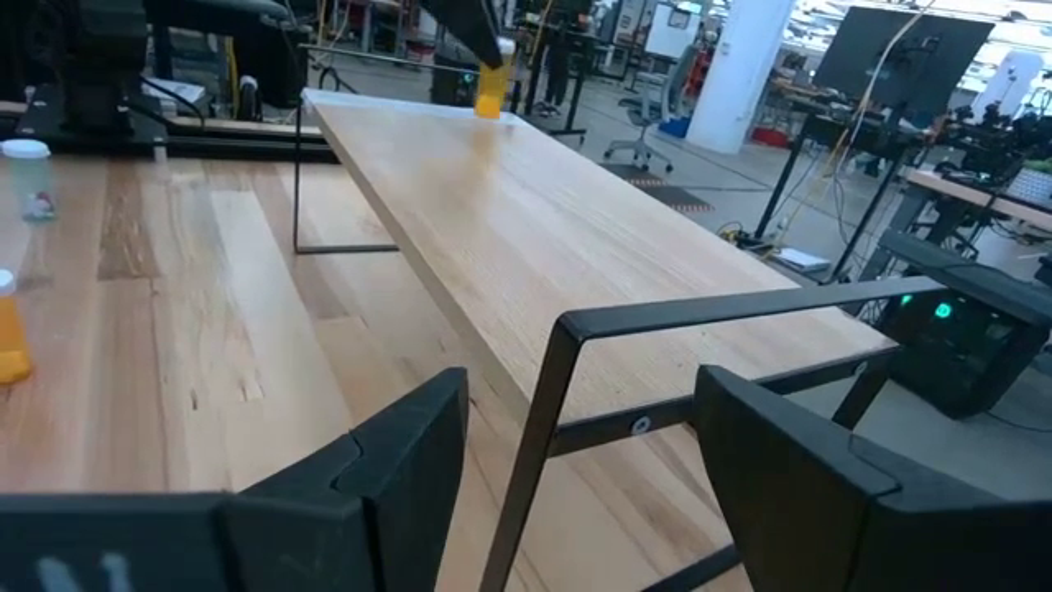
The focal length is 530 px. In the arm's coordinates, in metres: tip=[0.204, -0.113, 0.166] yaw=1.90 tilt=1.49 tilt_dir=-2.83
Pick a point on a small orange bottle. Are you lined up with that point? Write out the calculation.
Small orange bottle: at (17, 364)
Where the gripper would land, going straight down: below the picture
Offset right in the picture ≈ -0.276 m
Offset up in the picture ≈ 0.159 m
Picture right, in the arm's axes = (cos(yaw), sin(yaw)) = (cos(1.90), sin(1.90)) = (-0.323, 0.946)
Picture up, in the arm's axes = (-sin(yaw), cos(yaw)) = (-0.946, -0.323)
Move = offset right * picture right + offset up * picture up = -0.276 * (-0.323, 0.946) + 0.159 * (-0.946, -0.323) = (-0.061, -0.312) m
Target = tip + move = (0.204, -0.113) + (-0.061, -0.312) = (0.143, -0.425) m
Length of the move = sqrt((-0.061)^2 + (-0.312)^2) = 0.318 m
Lined up (within 0.02 m)? 0.318 >= 0.02, so no
